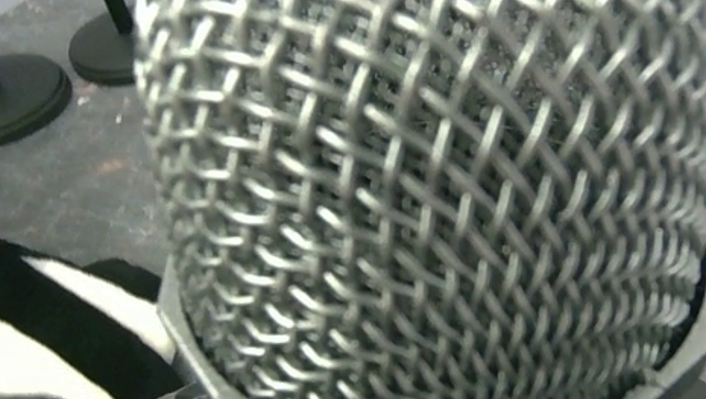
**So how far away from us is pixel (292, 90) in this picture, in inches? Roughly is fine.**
2 inches

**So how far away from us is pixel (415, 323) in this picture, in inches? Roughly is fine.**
2 inches

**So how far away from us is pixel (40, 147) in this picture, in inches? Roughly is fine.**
22 inches

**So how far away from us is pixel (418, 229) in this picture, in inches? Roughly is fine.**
2 inches

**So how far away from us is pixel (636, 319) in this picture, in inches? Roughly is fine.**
2 inches

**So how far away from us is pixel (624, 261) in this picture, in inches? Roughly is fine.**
2 inches

